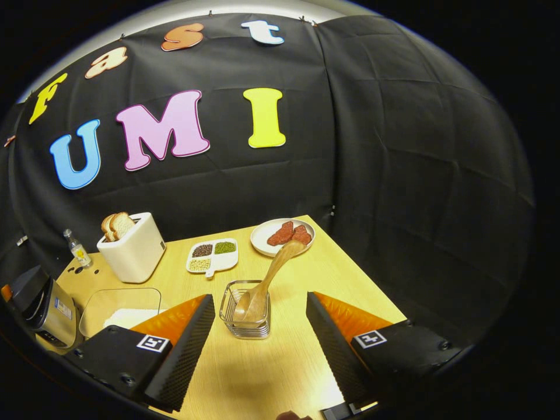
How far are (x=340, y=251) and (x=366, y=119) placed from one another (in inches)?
26.32

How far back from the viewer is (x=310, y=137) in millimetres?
847

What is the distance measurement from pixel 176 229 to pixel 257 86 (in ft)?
2.68

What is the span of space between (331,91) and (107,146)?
1.13 m

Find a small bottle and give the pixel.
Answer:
(76, 248)

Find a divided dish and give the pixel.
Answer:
(212, 255)

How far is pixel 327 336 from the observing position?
8.2cm

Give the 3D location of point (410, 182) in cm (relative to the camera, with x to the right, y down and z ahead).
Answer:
(53.9, -12.9, 61.6)

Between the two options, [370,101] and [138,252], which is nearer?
[138,252]

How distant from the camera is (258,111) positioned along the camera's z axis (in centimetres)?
70.4

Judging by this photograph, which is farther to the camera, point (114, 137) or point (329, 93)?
point (329, 93)

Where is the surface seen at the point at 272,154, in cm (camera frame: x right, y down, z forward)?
(-3.0, -28.1, 79.9)

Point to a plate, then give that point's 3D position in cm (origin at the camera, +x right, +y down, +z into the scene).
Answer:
(262, 237), at (-5.9, 10.4, 62.5)

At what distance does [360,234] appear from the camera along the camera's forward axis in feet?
2.98

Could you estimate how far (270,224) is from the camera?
682 mm

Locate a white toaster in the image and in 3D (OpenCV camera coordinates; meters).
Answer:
[135, 245], at (-0.411, 0.116, 0.408)

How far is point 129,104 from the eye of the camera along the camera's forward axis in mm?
457

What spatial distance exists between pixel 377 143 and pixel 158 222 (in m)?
1.03

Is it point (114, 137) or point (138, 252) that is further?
point (114, 137)

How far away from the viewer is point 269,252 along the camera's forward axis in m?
0.52

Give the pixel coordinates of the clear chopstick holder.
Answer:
[248, 317]

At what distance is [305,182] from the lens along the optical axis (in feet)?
3.01

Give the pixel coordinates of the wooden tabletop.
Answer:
[268,367]
